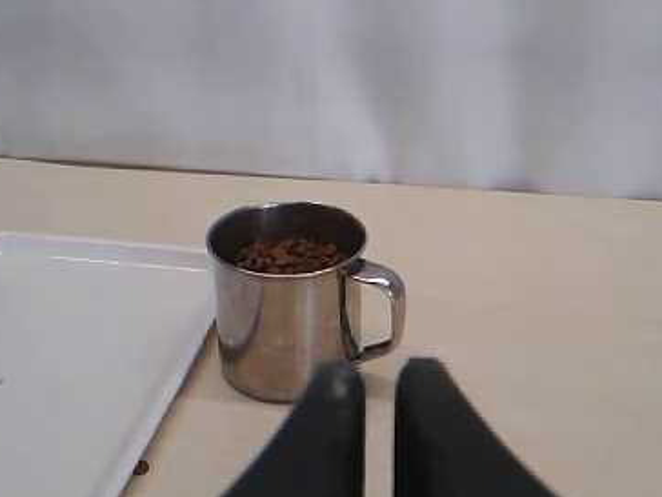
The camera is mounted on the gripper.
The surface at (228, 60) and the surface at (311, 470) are 64.5 centimetres apart.
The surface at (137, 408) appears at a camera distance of 47.0 centimetres.
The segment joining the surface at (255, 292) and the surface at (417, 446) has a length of 35.4 centimetres.
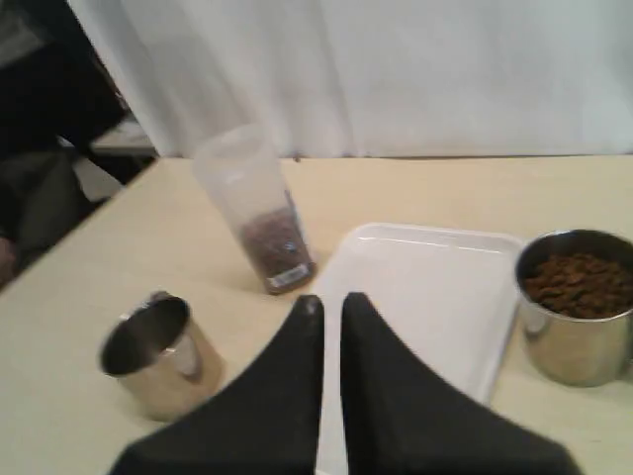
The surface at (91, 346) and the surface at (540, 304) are 48.5 centimetres apart.
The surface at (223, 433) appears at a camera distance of 5.9 centimetres.
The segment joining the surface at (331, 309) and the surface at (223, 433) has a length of 44.8 centimetres.
